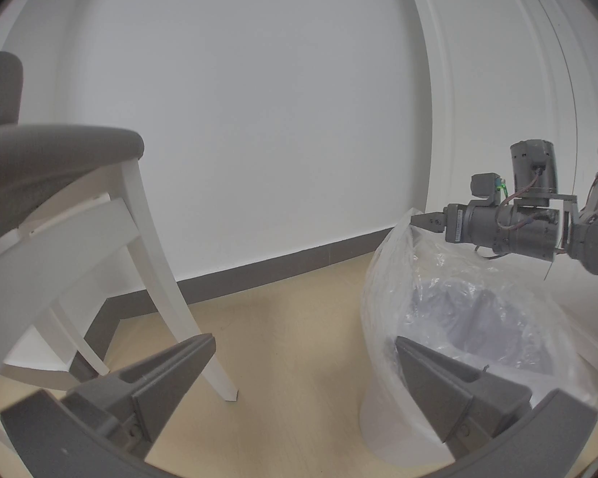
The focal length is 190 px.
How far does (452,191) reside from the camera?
0.43 metres

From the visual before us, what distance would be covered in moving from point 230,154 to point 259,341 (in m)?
0.48

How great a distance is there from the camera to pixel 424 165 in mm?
752

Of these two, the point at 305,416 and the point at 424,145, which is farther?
the point at 424,145

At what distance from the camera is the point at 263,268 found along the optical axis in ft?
2.01

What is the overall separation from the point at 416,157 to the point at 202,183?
2.797ft

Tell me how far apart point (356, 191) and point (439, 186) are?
0.28 metres

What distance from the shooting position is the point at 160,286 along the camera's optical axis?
16.7 centimetres

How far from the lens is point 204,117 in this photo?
0.39 m

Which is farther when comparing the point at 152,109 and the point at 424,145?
the point at 424,145

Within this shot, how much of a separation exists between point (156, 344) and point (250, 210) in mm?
467

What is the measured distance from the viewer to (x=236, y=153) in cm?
45.9

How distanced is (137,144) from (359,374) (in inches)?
18.88

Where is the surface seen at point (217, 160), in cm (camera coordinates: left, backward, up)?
(21.1, -44.7, 20.7)

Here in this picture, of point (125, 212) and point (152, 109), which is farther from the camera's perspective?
point (152, 109)

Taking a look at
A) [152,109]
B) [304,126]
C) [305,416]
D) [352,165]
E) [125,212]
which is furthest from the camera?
[352,165]

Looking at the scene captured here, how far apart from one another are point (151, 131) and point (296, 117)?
1.281 feet

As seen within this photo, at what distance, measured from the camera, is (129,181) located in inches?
4.75

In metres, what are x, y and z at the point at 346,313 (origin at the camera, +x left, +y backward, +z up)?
(-0.133, -0.486, -0.204)

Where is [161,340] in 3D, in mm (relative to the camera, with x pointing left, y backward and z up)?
(379, -398, -276)

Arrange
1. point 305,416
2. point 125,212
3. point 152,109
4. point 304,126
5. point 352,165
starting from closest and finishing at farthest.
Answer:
point 125,212 < point 305,416 < point 152,109 < point 304,126 < point 352,165

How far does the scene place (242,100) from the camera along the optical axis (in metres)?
0.41

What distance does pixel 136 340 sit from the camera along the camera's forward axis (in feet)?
1.26
